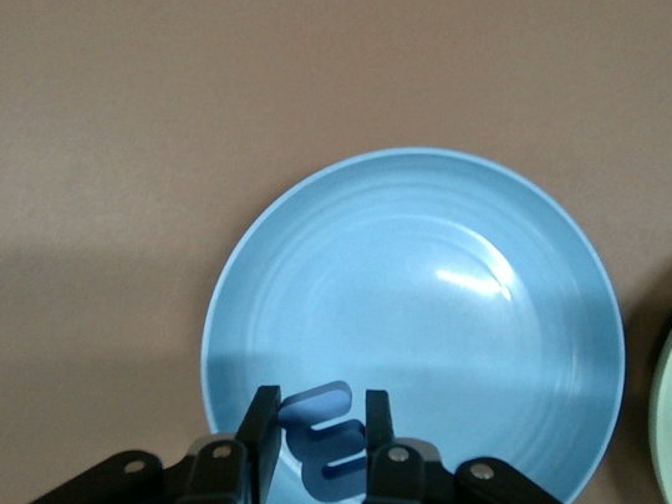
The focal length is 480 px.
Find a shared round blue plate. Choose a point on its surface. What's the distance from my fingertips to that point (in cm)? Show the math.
Where the fingertips would meet: pixel (322, 430), depth ≈ 16.4 cm
Shared round blue plate: pixel (421, 274), depth ≈ 24.1 cm
Ahead = object depth - fingertip depth = 24.1 - 16.4 = 7.7 cm
Right of the fingertips ≈ 4.5 cm
Down from the fingertips ≈ -4.9 cm
Total distance = √(ahead² + right² + down²) = √(7.7² + 4.5² + (-4.9)²) = 10.2 cm
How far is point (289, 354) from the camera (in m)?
0.235
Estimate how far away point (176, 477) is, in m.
0.114
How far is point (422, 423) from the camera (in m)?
0.240
